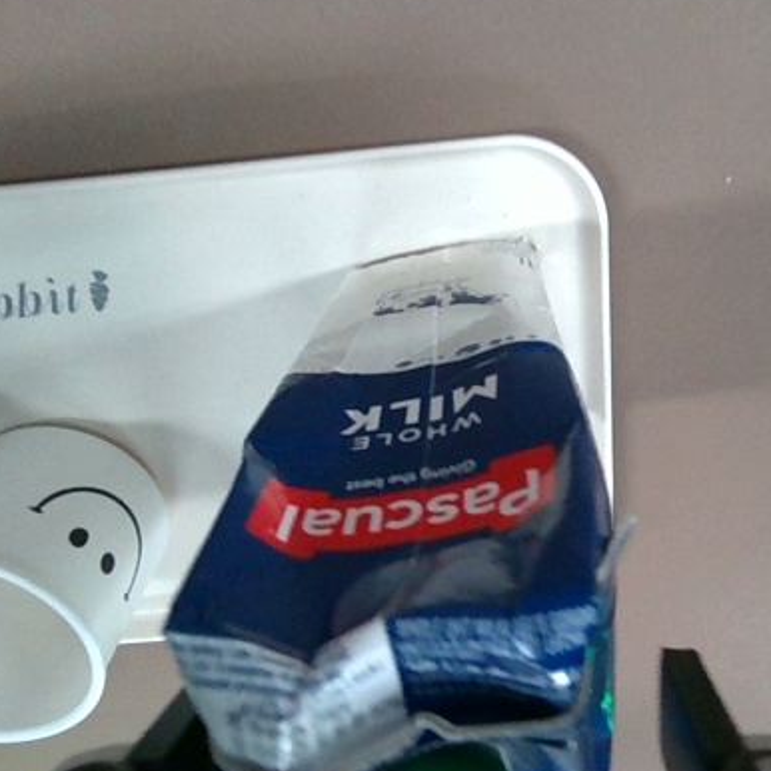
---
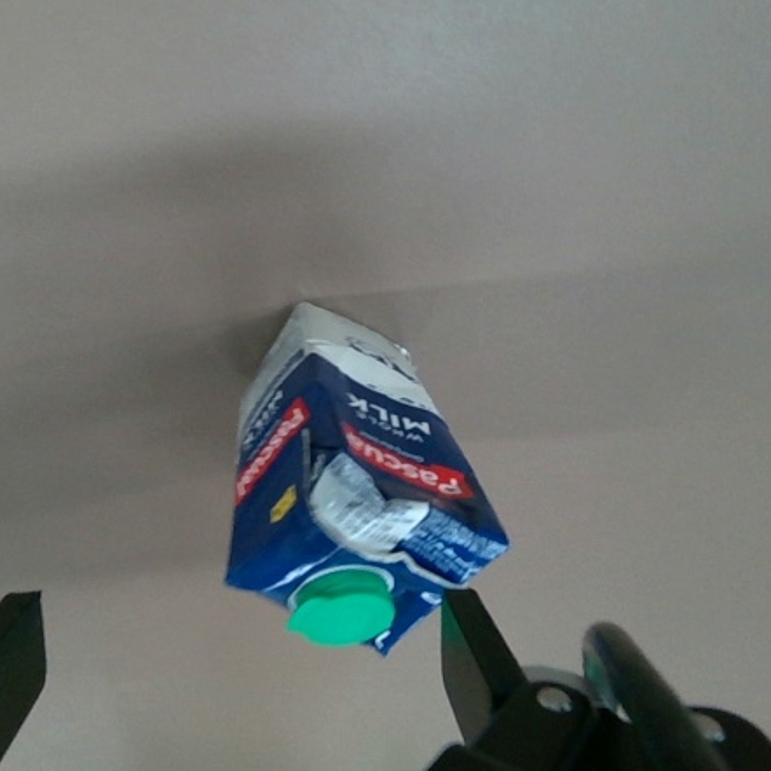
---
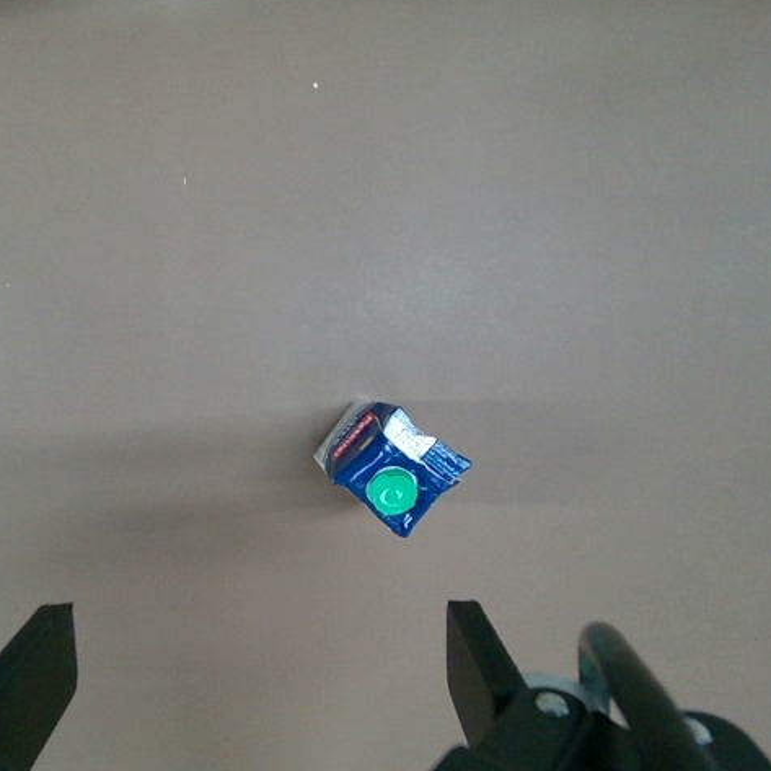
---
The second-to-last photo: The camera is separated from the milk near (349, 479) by 8 inches.
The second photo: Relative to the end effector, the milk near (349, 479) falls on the right.
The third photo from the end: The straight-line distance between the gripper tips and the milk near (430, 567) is 2 inches.
